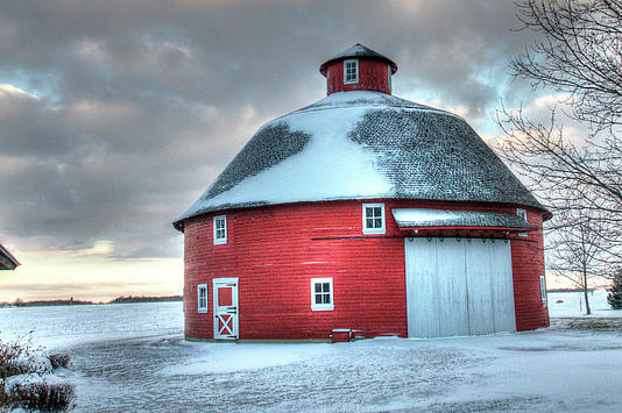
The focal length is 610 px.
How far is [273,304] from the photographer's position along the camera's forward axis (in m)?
22.8

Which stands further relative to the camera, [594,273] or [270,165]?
[270,165]

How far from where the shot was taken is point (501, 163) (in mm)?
27757

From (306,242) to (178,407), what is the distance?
1161cm

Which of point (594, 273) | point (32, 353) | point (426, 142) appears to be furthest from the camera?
point (426, 142)

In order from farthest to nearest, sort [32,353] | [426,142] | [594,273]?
[426,142]
[32,353]
[594,273]

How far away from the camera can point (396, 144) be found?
2466 centimetres

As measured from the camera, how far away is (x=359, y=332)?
21.8m

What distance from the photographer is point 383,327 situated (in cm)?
2187

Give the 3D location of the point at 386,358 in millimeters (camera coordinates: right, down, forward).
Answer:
(2020, 4023, 16652)

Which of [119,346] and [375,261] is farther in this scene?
[119,346]

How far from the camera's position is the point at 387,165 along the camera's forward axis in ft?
76.6

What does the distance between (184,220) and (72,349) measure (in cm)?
703

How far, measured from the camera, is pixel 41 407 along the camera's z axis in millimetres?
10809

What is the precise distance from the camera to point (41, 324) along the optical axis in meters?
79.5

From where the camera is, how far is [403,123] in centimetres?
2591

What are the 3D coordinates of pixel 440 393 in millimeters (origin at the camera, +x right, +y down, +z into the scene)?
(2349, 3347, 11261)

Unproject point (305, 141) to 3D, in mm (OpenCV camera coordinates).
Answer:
(-199, -2794, 25958)

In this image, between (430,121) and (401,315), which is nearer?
(401,315)

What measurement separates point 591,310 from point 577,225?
39811 millimetres

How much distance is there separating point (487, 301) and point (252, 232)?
9180 millimetres

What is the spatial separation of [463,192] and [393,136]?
3934 mm

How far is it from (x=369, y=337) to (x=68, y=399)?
1193 centimetres
